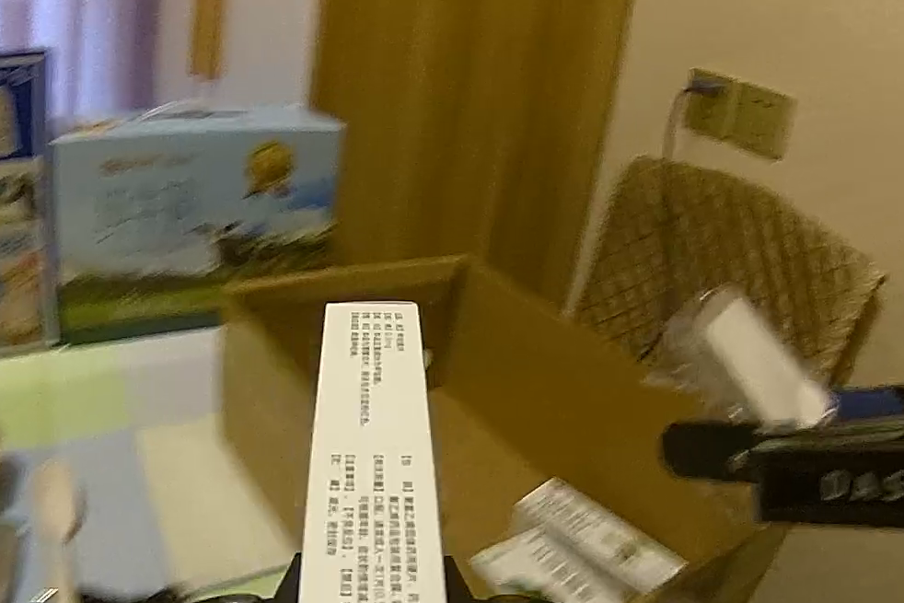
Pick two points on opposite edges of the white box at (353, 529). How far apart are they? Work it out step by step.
Physical size: about 2.3 cm
Endpoints: (303, 529), (438, 529)
Size in the image = 438 - 303 = 135 px
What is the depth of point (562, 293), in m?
1.126
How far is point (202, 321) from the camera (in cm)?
65.9
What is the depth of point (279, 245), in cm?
65.7
